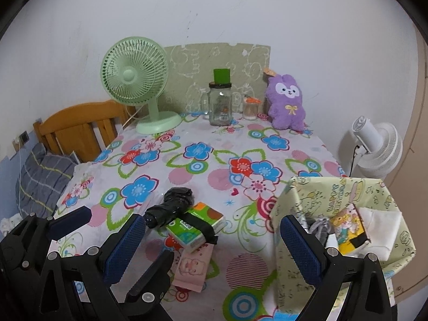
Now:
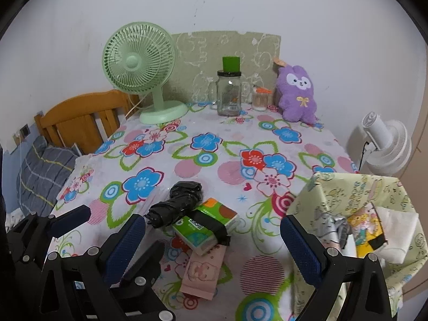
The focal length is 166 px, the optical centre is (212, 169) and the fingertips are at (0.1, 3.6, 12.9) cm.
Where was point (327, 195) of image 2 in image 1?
[305, 198]
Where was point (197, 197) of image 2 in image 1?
[188, 202]
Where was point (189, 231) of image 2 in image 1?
[180, 231]
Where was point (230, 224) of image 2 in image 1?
[217, 225]
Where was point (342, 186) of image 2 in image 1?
[320, 188]
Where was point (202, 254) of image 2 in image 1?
[192, 252]
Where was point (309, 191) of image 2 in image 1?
[286, 194]
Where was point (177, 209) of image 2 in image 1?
[170, 211]
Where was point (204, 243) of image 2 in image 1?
[193, 241]
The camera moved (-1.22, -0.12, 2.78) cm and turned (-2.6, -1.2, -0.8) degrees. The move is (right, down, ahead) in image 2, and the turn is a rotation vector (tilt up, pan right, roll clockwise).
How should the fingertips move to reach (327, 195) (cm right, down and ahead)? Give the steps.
Same point in image 1: (305, 198)
Lens distortion: too large to triangulate
Depth by eye ~ 17.0 cm
Right of the camera ~ 14.3 cm
Down from the camera ~ 3.3 cm
Offset = (right, down, depth) - fingertips = (14.3, 3.3, 17.0) - (0.1, 3.6, 12.9) = (14.2, -0.3, 4.1) cm
Between the fingers? no
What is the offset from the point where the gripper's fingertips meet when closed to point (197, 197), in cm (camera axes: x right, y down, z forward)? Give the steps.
Same point in image 1: (188, 202)
Lens distortion: small
Without the rotation = (188, 202) rotated by (2.6, 1.2, 0.8) degrees = (191, 194)
Shift in x = 191 - 197 = -6 px, too small to triangulate
Depth by eye ~ 23.2 cm
Right of the camera ~ -2.1 cm
Down from the camera ~ 4.1 cm
Offset = (right, down, depth) - fingertips = (-2.1, 4.1, 23.2) - (0.1, 3.6, 12.9) = (-2.2, 0.5, 10.3) cm
Between the fingers? no
